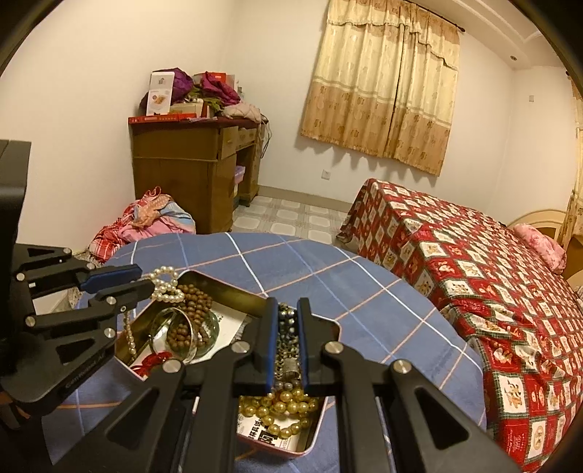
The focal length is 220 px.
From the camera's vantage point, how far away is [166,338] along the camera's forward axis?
19.9cm

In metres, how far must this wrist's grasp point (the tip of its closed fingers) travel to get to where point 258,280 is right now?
0.210

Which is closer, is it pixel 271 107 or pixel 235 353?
pixel 235 353

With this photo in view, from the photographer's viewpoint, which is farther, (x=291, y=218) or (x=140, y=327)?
(x=291, y=218)

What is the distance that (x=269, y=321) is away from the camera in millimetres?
91

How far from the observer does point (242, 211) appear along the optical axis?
1.952m

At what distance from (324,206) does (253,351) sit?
2336 millimetres

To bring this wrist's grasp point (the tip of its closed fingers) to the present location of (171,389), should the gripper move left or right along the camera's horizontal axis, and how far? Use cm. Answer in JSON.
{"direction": "left", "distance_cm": 3.5}

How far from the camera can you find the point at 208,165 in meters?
1.040

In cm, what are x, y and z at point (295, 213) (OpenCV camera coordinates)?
(10.1, -32.2, 208.2)

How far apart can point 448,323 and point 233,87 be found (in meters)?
2.017

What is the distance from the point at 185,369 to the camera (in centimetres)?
6.3

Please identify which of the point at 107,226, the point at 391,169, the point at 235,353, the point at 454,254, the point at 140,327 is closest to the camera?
the point at 235,353

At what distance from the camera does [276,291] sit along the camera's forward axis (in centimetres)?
32.3

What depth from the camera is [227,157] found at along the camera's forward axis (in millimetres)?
1182

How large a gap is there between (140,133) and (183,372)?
1385mm

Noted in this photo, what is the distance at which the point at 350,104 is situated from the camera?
167.5 cm

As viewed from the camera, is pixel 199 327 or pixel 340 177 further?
pixel 340 177

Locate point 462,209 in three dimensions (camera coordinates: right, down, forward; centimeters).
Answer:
(127.5, -27.4, 120.4)

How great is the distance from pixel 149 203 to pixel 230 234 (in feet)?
2.723

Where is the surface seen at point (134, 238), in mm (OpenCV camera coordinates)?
(-731, -45, 911)

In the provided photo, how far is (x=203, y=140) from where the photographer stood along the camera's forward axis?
975mm

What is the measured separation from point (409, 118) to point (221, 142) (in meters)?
1.747

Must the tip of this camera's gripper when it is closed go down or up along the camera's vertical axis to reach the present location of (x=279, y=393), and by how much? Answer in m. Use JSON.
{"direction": "down", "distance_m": 0.094}

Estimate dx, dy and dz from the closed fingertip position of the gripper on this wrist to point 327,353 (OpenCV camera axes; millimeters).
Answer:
(14, 1, -58)

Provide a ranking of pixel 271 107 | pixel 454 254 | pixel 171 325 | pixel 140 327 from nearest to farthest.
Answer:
1. pixel 140 327
2. pixel 171 325
3. pixel 454 254
4. pixel 271 107

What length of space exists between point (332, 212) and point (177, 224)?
1607 mm
